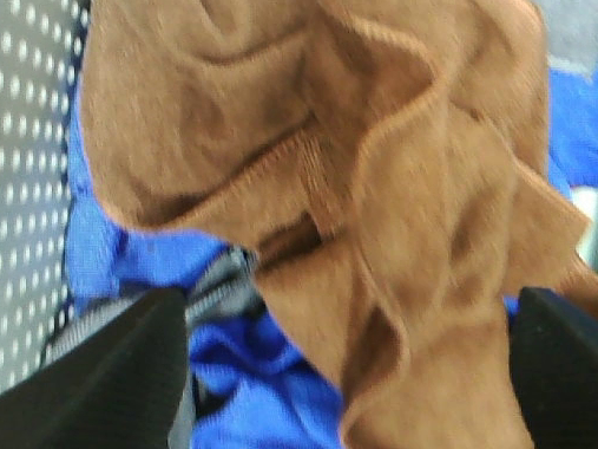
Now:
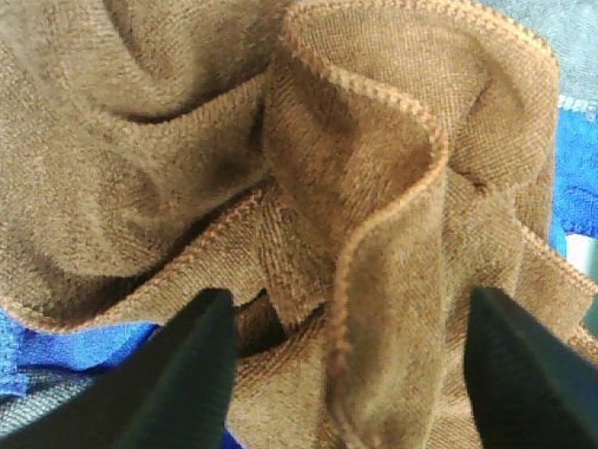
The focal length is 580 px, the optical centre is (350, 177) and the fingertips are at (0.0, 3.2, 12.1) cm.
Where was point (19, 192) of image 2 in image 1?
[119, 124]
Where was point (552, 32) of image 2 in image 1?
[549, 4]
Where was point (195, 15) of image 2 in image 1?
out of view
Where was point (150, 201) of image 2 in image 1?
[218, 128]
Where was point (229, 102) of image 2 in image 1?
[278, 51]
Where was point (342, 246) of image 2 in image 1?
[361, 144]
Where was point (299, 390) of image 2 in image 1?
[333, 286]
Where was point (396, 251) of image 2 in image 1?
[405, 155]
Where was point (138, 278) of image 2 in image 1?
[208, 191]
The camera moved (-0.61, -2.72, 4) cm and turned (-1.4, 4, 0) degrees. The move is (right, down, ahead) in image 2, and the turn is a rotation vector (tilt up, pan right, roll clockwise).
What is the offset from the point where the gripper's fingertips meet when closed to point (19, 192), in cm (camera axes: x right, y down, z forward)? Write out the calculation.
Match in image 1: (119, 124)
Lens distortion: small
Without the rotation = (119, 124) rotated by (1.4, -4, 0) degrees = (70, 108)
Shift in y = 108 - 192 = -84 px
Pixels from centre = 108 - 177 = -69 px
Depth = (focal length * move down - pixels from centre * move ahead) / shift = (580 * (-2.72) - (-69) * 4) / (-84) = (-1577.6 - (-276)) / (-84) = -1301.6 / (-84) = 15.5 cm
Right of the camera = (x - centre x) * depth / focal length = (19 - 350) * 15.5 / 580 = -8.8 cm
Down from the camera = (y - centre y) * depth / focal length = (192 - 177) * 15.5 / 580 = 0.4 cm
Offset = (right, down, depth) - fingertips = (-8.8, 0.4, 15.5) - (0.0, 3.2, 12.1) = (-8.8, -2.8, 3.4) cm
Would closing now pinch that exact spot? no
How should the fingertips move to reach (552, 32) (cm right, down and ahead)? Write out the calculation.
Match in image 1: (549, 4)
Lens distortion: small
Without the rotation = (549, 4) rotated by (1.4, -4, 0) degrees = (506, -8)
Shift in x = 506 - 552 = -46 px
Pixels from centre = 506 - 350 = 156 px
Depth = (focal length * move right - pixels from centre * move ahead) / shift = (580 * (-0.61) - 156 * 4) / (-46) = (-353.8 - 624) / (-46) = -977.8 / (-46) = 21.3 cm
Right of the camera = (x - centre x) * depth / focal length = (552 - 350) * 21.3 / 580 = 7.4 cm
Down from the camera = (y - centre y) * depth / focal length = (32 - 177) * 21.3 / 580 = -5.3 cm
Offset = (right, down, depth) - fingertips = (7.4, -5.3, 21.3) - (0.0, 3.2, 12.1) = (7.4, -8.5, 9.2) cm
Would closing now pinch that exact spot? no
